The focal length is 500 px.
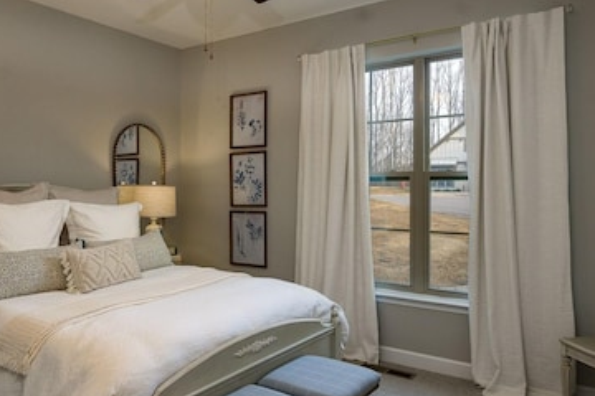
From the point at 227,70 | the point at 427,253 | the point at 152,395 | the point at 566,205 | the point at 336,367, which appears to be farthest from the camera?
the point at 227,70

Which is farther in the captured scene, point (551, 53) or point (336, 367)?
point (551, 53)

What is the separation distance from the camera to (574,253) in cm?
330

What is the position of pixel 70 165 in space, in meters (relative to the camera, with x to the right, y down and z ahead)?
(-1.80, -0.25, 3.71)

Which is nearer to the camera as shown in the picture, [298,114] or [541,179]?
[541,179]

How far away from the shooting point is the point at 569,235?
10.7ft

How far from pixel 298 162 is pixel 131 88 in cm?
162

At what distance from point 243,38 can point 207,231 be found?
5.93 feet

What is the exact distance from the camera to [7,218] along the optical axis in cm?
263

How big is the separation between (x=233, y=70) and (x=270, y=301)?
8.67 feet

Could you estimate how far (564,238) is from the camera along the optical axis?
3.24 m

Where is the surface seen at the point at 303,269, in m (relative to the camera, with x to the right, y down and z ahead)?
(0.03, 0.59, 4.06)

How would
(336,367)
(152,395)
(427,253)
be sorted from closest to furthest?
(152,395) → (336,367) → (427,253)

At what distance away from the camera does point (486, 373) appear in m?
3.44

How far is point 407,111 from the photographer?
3.94 meters

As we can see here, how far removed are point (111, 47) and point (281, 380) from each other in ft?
10.4

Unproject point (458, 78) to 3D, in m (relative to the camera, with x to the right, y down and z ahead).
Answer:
(1.12, -0.85, 3.78)

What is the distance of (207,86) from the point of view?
4.65 meters

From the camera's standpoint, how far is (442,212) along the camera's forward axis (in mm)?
3835

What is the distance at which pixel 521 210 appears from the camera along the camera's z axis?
334 cm

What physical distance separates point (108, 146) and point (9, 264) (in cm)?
186

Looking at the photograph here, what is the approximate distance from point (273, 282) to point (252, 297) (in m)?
0.42

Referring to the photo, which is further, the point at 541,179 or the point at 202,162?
the point at 202,162
